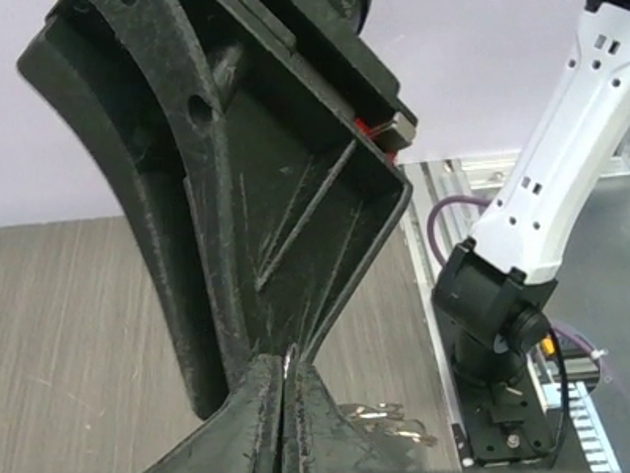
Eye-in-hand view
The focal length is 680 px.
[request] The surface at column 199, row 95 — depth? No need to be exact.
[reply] Around 16 cm.
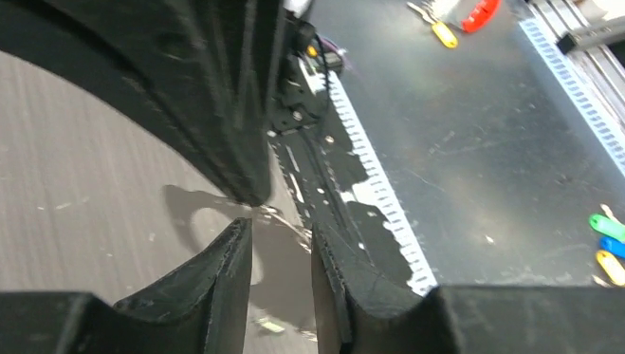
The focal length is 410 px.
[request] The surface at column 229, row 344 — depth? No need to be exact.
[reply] Around 9 cm.
